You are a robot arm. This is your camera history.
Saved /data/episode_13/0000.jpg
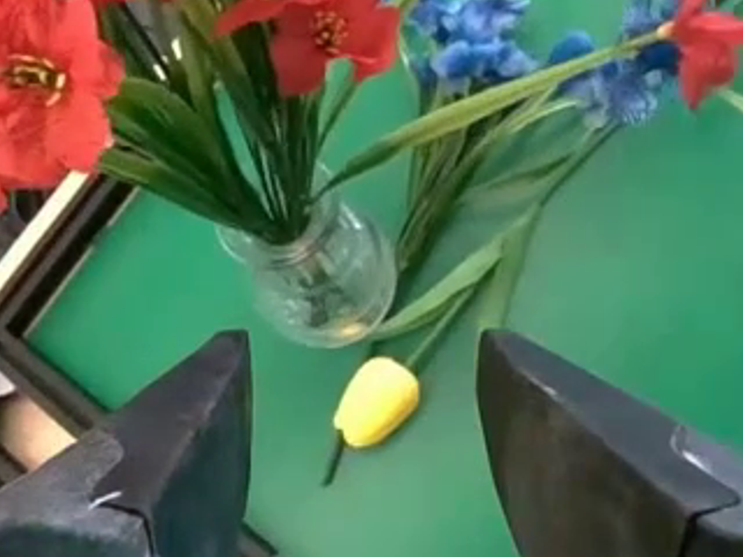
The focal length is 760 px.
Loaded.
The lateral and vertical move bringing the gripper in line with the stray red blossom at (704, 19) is 0.079 m to the right and 0.044 m up.
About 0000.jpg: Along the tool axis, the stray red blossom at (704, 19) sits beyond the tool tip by 0.073 m.
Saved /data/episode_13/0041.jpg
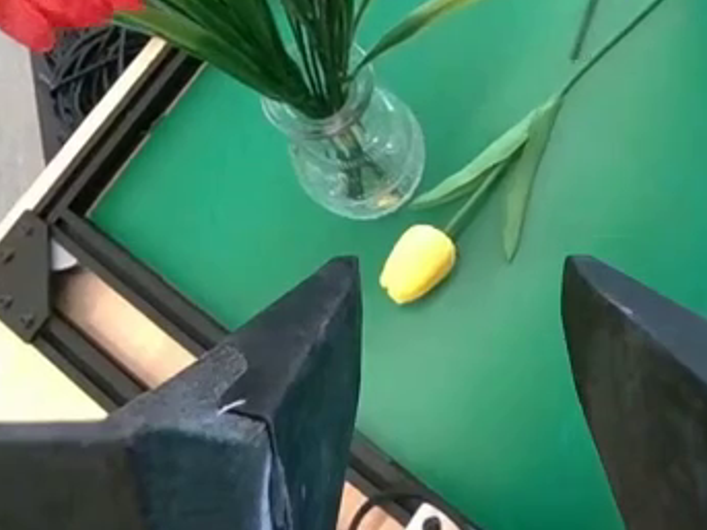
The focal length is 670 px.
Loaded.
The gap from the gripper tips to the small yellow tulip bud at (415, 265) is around 0.253 m.
